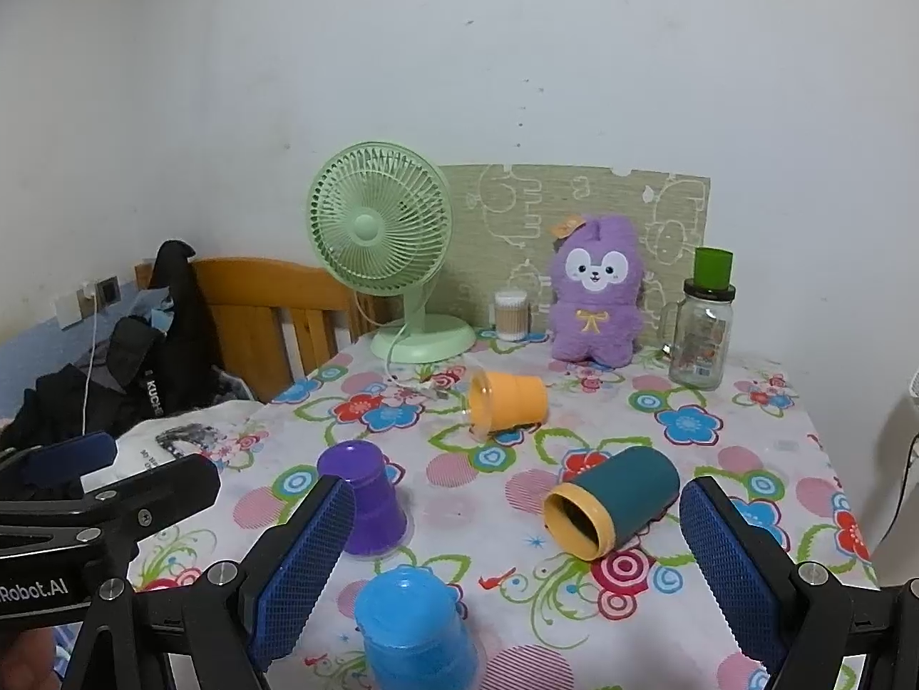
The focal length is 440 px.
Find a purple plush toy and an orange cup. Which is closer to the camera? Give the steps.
Purple plush toy: at (594, 294), depth ≈ 61.5 cm
Orange cup: at (510, 400), depth ≈ 46.0 cm
Comparison: 46.0 < 61.5
Closer: orange cup
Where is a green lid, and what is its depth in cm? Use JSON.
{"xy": [714, 267], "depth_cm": 51.5}
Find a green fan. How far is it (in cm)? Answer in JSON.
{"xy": [384, 244], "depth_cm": 54.6}
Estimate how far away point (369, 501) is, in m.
0.303
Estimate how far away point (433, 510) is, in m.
0.373
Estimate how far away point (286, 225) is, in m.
0.816
